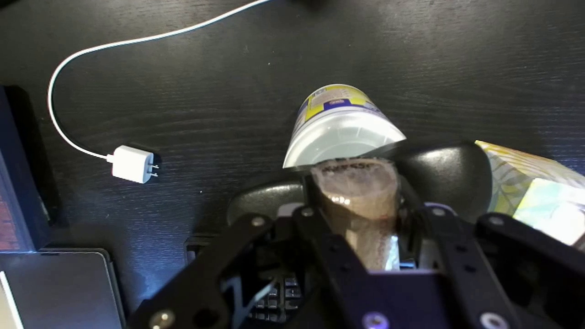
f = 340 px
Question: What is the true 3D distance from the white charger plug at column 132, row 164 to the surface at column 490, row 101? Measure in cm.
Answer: 47.6 centimetres

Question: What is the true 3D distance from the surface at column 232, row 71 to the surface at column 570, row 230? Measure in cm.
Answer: 41.7 centimetres

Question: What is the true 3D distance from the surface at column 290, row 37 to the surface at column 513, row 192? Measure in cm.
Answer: 30.3 centimetres

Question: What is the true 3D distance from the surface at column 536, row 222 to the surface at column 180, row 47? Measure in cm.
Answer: 44.8 centimetres

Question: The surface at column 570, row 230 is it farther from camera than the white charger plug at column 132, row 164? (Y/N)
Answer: N

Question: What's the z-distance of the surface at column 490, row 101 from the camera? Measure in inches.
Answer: 16.7 inches

